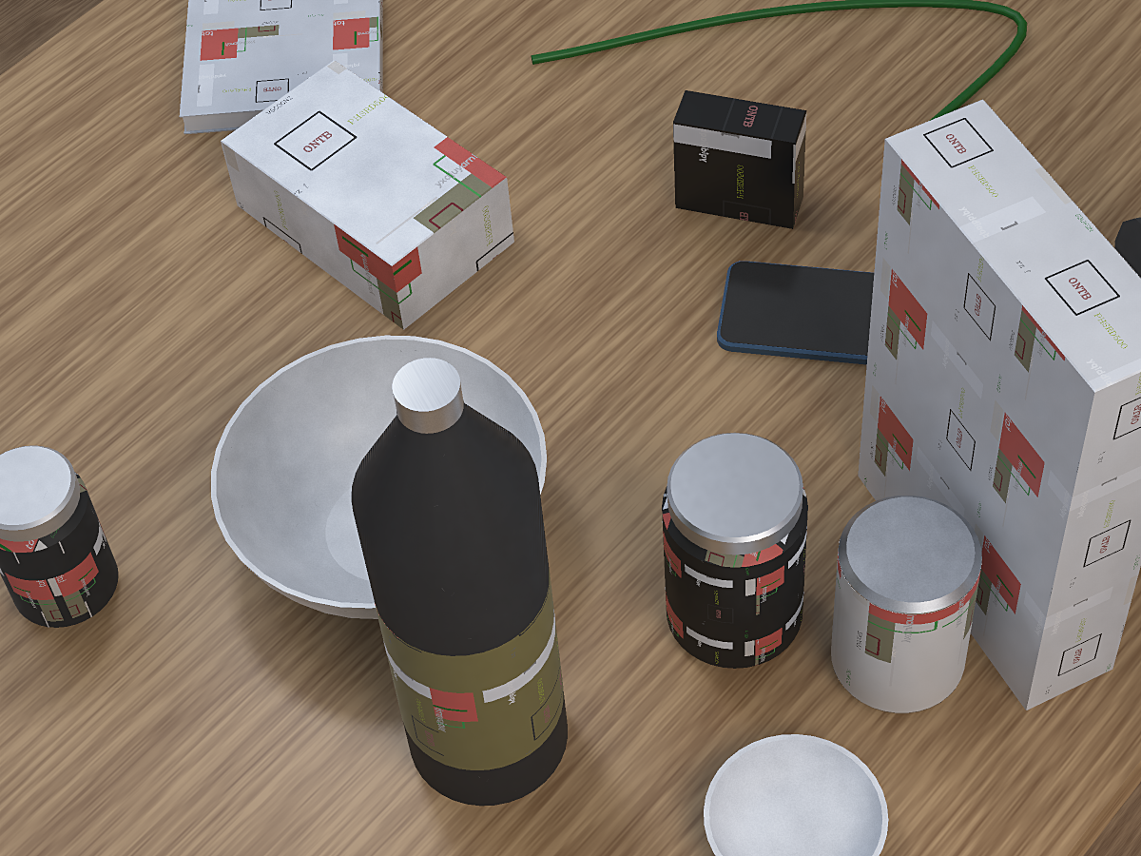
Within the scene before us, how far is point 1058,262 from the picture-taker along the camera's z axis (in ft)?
3.33

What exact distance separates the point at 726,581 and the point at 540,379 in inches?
10.12

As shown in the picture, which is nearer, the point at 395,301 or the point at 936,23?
the point at 395,301

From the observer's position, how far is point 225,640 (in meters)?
1.25

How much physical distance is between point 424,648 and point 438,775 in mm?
136

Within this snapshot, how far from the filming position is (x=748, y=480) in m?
1.14

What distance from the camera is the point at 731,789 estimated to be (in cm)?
115.9

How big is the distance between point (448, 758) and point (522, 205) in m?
0.44

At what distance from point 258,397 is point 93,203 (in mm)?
271

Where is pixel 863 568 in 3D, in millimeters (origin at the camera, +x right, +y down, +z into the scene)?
(151, 72, 1123)

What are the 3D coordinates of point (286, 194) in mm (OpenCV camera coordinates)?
(-180, -148, 1383)

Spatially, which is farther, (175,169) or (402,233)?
(175,169)

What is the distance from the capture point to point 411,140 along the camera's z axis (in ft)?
4.58

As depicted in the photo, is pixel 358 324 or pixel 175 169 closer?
pixel 358 324

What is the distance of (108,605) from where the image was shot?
49.95 inches

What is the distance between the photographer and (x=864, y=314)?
1358 millimetres

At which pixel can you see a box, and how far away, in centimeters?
(739, 159), 137.8 centimeters

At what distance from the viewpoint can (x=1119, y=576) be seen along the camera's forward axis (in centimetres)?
112.0
